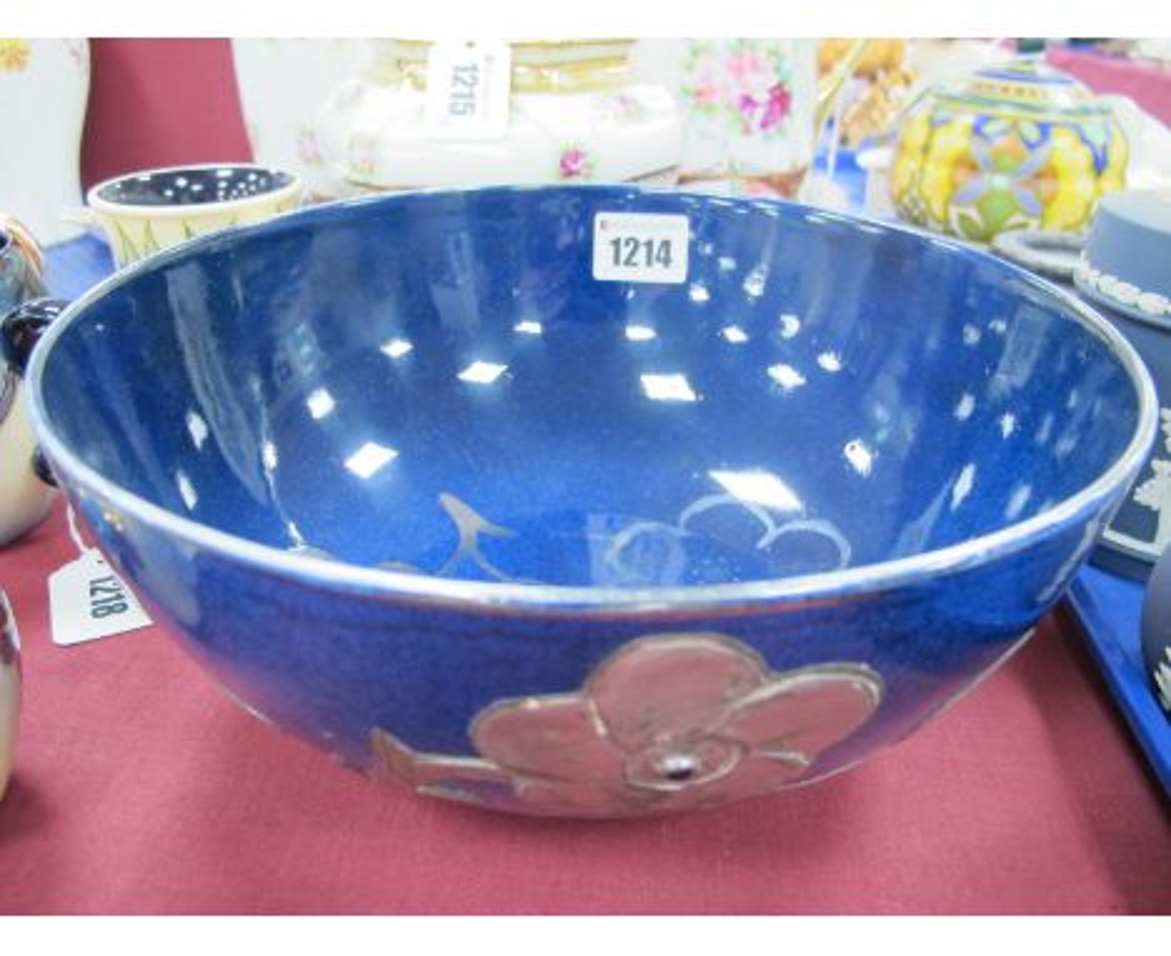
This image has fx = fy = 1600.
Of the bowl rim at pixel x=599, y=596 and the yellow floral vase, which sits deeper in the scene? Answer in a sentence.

Of the bowl rim at pixel x=599, y=596 and the yellow floral vase, the camera is farther from the yellow floral vase.

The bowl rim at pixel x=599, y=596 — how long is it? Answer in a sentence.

Measured along its longest side, the bowl rim at pixel x=599, y=596 is about 23.9 centimetres.

